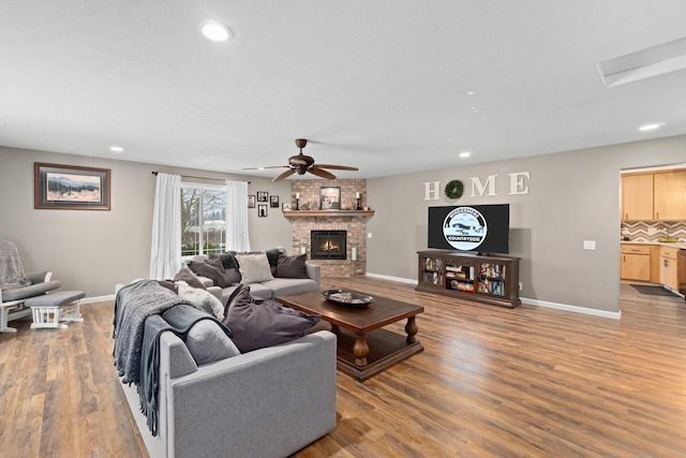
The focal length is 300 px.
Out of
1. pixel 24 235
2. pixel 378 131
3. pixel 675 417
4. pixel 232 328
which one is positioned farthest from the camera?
pixel 24 235

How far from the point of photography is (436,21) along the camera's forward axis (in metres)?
1.68

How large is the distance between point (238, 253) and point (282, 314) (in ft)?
10.8

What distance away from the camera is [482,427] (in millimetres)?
2010

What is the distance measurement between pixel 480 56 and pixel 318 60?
3.60 feet

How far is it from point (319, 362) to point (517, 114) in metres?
3.04

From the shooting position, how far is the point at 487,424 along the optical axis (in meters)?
2.04

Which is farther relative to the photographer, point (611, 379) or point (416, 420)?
point (611, 379)

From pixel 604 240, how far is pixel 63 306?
7.65m

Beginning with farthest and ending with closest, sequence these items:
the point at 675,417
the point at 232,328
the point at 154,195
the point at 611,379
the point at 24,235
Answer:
1. the point at 154,195
2. the point at 24,235
3. the point at 611,379
4. the point at 675,417
5. the point at 232,328

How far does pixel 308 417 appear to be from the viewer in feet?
5.90

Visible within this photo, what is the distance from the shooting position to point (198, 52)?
2.00 metres

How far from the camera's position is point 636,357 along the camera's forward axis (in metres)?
3.04

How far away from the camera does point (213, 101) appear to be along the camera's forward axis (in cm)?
282

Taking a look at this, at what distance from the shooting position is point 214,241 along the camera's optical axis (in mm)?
6547

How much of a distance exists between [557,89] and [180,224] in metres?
6.10

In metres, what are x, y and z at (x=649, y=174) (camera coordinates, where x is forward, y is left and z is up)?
(6.33, -6.41, 1.15)

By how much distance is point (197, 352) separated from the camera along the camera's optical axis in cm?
154

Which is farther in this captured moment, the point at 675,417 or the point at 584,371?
the point at 584,371

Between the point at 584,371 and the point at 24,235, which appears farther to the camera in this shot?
the point at 24,235

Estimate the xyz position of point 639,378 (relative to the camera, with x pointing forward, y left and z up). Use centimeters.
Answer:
(264, -259, -130)

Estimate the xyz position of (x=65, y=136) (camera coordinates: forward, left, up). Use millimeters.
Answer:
(3887, 3565, 1186)

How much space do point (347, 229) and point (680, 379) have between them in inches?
233
